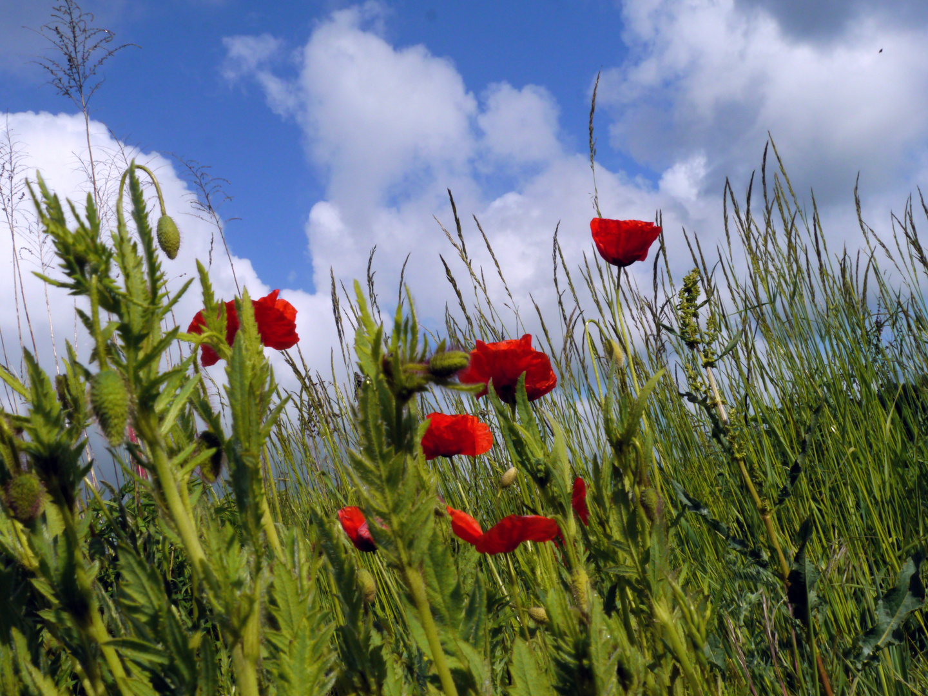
What length does the red poppy flower @ (x=502, y=531) have?
roughly 6 centimetres
Quick check: how far is the green seed pod @ (x=111, y=404) from the red poppy flower @ (x=502, y=531)?
roughly 23 centimetres
Work out how far the green seed pod @ (x=111, y=404) is from the camera's viewpoint.
roughly 25 centimetres
Please work out how wide the green seed pod @ (x=111, y=404) is.
roughly 1 centimetre
